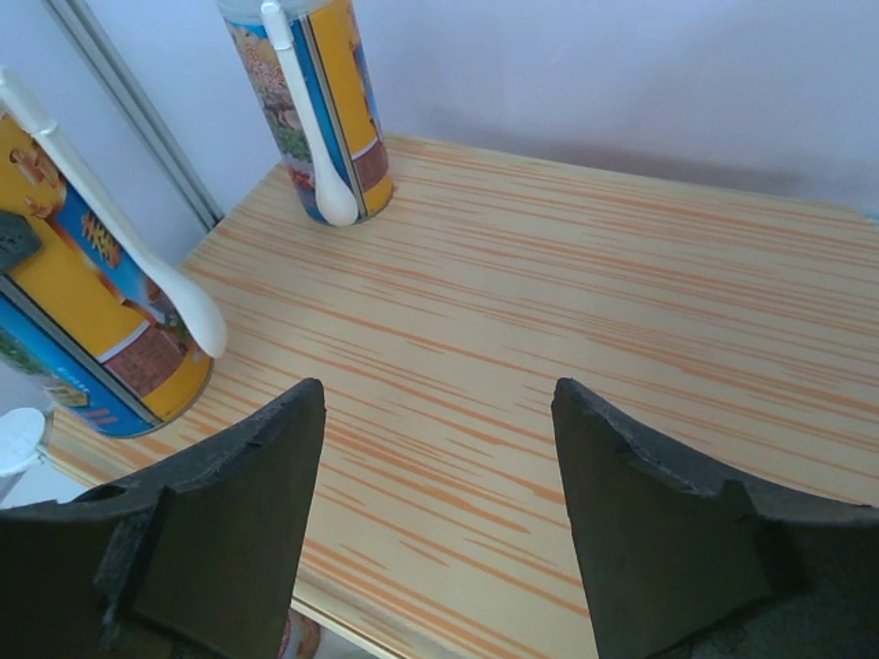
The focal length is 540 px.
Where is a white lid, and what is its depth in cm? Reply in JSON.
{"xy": [22, 424], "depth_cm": 28.1}
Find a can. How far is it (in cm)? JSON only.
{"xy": [89, 328], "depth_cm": 19.7}
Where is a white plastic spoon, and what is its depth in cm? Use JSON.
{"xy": [337, 205], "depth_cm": 32.8}
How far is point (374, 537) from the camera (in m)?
0.229
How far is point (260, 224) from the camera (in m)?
0.365
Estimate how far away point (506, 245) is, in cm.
32.5
